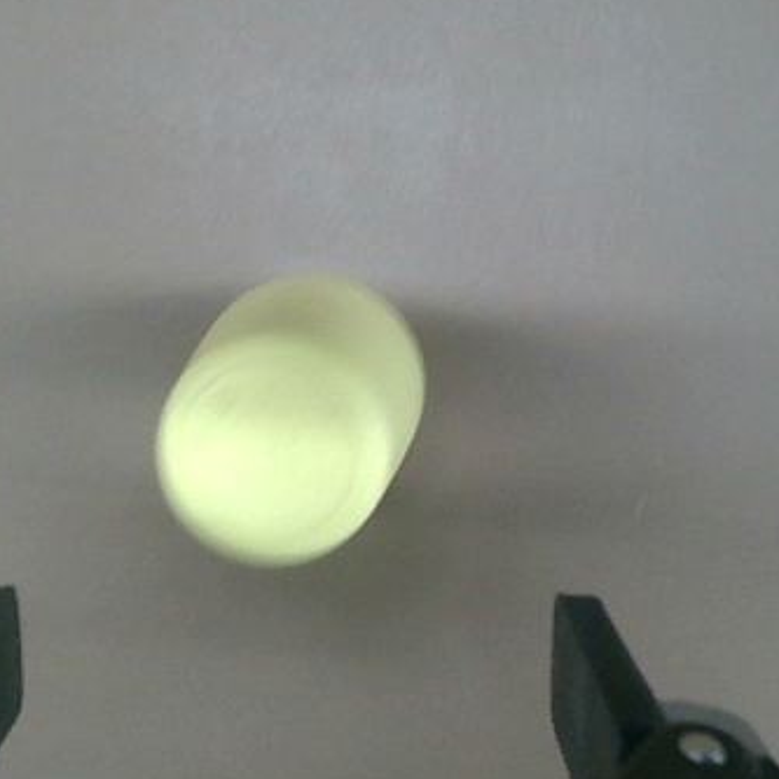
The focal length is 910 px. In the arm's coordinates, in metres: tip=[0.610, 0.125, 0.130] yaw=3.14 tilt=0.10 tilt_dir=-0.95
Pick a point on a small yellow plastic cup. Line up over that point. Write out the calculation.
Small yellow plastic cup: at (293, 417)
Spot straight below the gripper: (320, 525)
Offset right in the picture ≈ -0.006 m
Offset up in the picture ≈ 0.026 m
Picture right, in the arm's axes = (cos(yaw), sin(yaw)) = (cos(3.14), sin(3.14)) = (-1.000, 0.002)
Picture up, in the arm's axes = (-sin(yaw), cos(yaw)) = (-0.002, -1.000)
Move = offset right × picture right + offset up × picture up = -0.006 × (-1.000, 0.002) + 0.026 × (-0.002, -1.000) = (0.006, -0.026) m
Goal = tip + move = (0.610, 0.125) + (0.006, -0.026) = (0.616, 0.099) m
Distance to move = √(0.006² + (-0.026)²) = 0.027 m
Lined up before the move (within 0.02 m)? 0.027 ≥ 0.02, so no
